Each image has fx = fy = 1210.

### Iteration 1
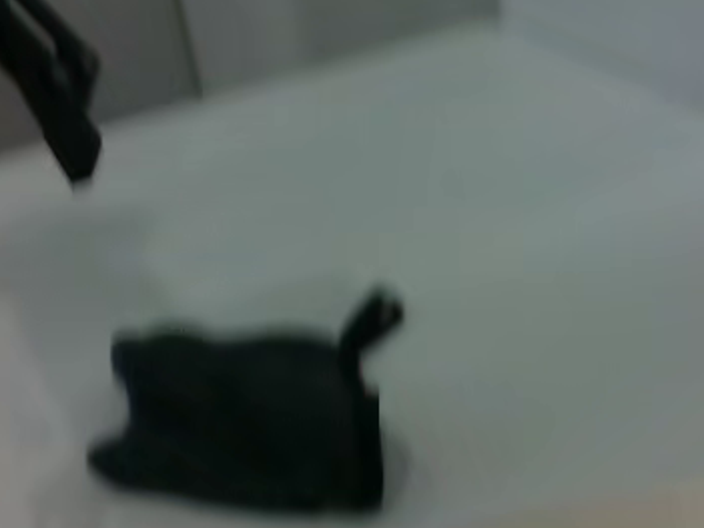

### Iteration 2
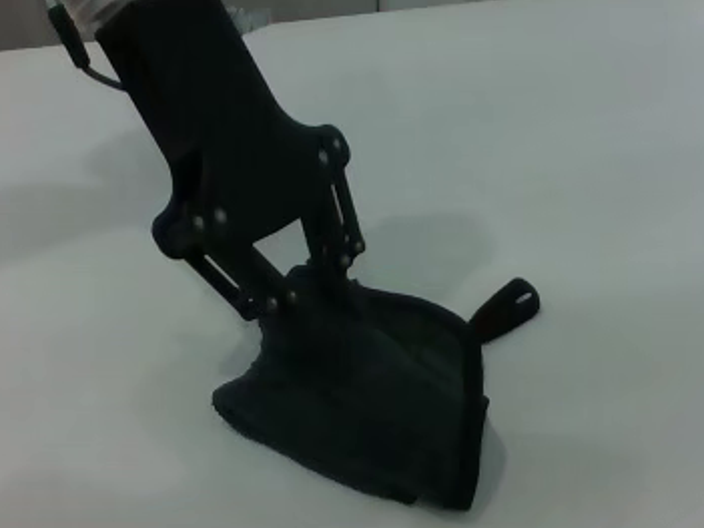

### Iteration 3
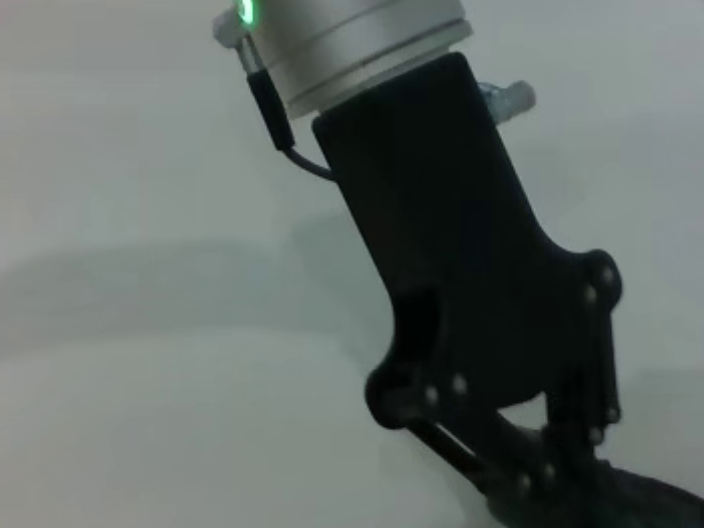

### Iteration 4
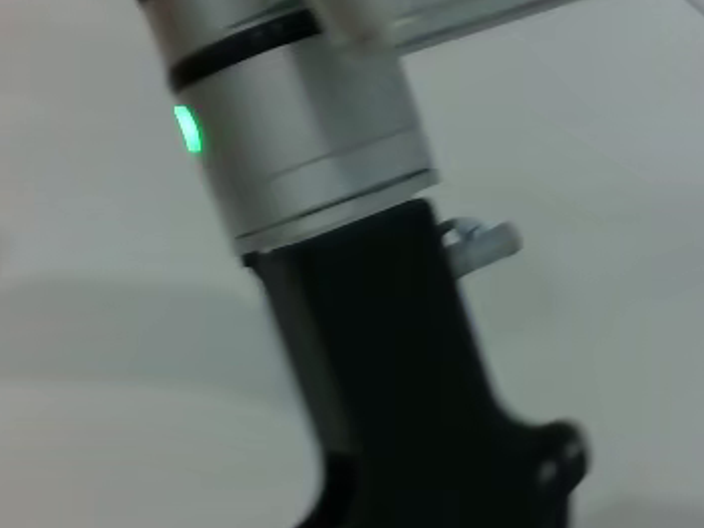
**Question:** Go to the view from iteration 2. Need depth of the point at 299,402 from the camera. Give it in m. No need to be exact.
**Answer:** The depth is 0.46 metres.

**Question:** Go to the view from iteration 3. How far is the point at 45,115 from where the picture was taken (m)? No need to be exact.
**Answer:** That's 0.61 metres.

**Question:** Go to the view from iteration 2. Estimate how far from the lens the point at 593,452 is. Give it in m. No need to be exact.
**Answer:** Around 0.46 metres.

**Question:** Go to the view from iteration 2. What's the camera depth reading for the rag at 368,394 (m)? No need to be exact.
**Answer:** 0.45 metres, roughly.

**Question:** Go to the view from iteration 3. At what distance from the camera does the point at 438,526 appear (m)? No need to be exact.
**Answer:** 0.40 metres, roughly.

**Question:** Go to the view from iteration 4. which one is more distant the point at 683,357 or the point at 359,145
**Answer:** The point at 683,357, it's more distant.

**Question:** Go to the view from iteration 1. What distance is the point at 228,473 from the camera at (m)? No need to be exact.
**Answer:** It's about 0.41 metres away.

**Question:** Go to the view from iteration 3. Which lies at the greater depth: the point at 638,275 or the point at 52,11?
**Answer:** It would be the point at 52,11.

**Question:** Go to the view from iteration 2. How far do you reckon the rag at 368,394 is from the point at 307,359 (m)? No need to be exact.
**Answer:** The distance is about 0.03 metres.

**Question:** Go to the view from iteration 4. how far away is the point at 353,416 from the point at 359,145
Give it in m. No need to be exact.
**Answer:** Looks like 0.06 metres.

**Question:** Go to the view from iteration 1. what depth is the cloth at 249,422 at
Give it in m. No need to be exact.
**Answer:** Somewhere near 0.41 metres.

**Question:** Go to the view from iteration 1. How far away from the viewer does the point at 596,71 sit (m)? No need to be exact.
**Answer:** It's 0.68 metres away.

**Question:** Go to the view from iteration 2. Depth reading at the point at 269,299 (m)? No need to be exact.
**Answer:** Close to 0.45 metres.

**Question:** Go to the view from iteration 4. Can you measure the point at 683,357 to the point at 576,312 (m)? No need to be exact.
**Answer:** roughly 0.05 metres

